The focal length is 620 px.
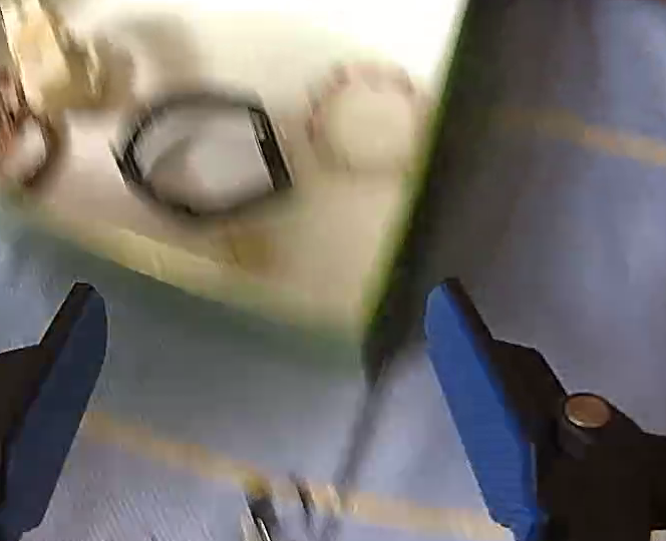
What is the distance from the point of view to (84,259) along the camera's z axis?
0.206 meters

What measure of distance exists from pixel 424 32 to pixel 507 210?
9.3 centimetres

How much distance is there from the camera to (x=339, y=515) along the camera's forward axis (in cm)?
20.1

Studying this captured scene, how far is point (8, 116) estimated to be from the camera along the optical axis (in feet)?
0.890

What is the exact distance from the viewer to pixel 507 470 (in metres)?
0.081

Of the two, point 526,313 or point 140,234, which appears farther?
point 140,234

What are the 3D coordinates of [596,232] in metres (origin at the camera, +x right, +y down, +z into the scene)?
(0.104, -0.011, 0.228)

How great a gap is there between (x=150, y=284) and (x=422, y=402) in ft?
0.331

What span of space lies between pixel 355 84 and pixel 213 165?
71 millimetres

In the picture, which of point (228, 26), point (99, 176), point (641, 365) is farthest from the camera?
point (228, 26)

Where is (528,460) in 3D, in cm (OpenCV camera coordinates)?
(2.6, 2.6, 7.6)

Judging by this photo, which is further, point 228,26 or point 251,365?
point 228,26

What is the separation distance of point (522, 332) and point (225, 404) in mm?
109

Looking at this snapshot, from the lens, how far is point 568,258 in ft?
0.740

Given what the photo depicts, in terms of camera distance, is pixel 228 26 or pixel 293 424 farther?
pixel 228 26

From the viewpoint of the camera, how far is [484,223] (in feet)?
0.767

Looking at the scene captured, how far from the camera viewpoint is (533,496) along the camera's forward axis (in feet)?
0.235

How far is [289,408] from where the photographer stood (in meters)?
0.218

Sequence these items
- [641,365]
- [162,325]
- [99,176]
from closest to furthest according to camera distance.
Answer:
[641,365]
[162,325]
[99,176]

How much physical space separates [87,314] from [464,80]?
206 mm

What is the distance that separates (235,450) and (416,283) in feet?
0.293

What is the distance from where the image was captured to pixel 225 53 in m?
0.275

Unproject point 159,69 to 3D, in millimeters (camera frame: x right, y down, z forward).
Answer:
(-83, -95, 277)
